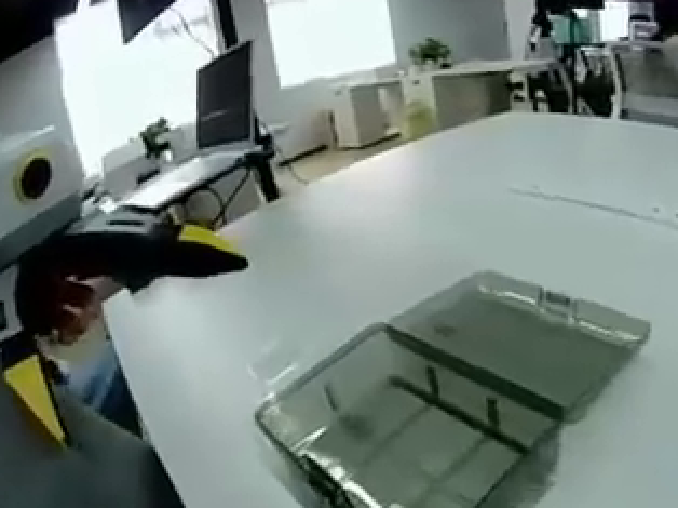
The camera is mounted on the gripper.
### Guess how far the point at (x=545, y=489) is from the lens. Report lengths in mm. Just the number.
211

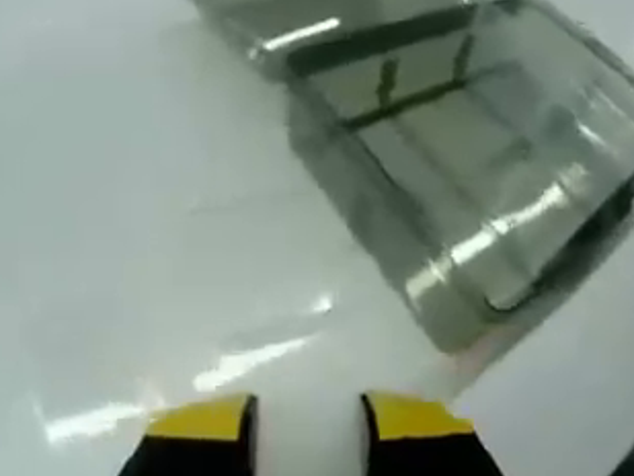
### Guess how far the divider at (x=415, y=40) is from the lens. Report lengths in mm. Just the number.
181

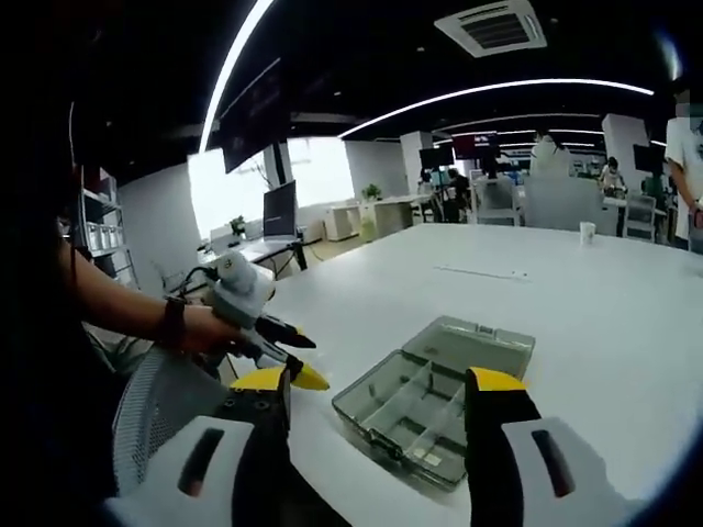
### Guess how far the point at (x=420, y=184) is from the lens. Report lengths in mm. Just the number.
4494

